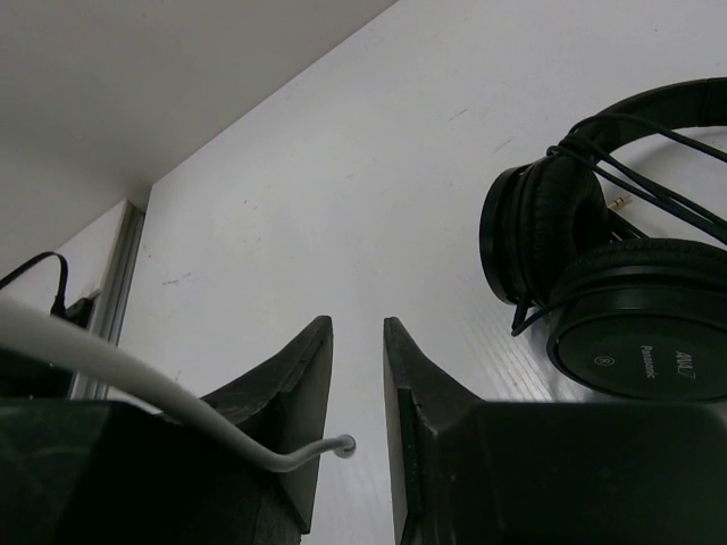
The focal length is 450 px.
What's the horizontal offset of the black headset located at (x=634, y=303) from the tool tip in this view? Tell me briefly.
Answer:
Around 8.6 centimetres right.
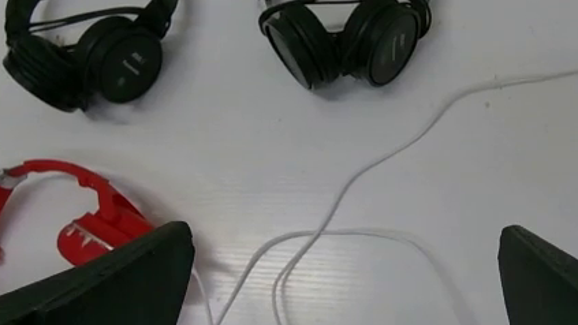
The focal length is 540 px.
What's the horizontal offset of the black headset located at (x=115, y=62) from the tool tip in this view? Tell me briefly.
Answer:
Around 19.5 centimetres left.
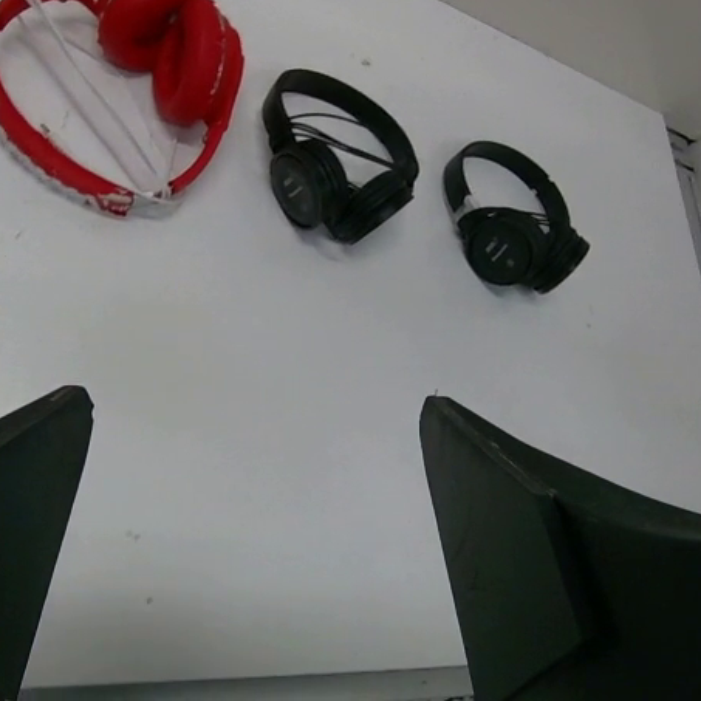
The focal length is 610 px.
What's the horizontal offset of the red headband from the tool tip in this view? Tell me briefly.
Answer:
Around 9.2 centimetres left.
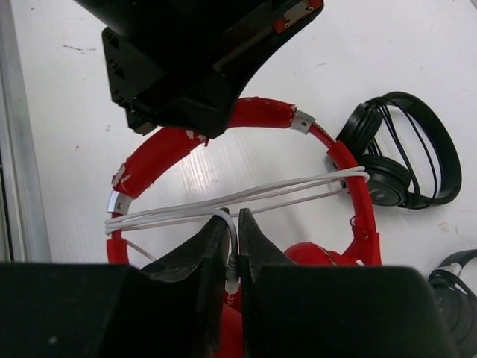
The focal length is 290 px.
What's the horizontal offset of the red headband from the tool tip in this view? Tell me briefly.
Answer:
Around 4.4 centimetres left.
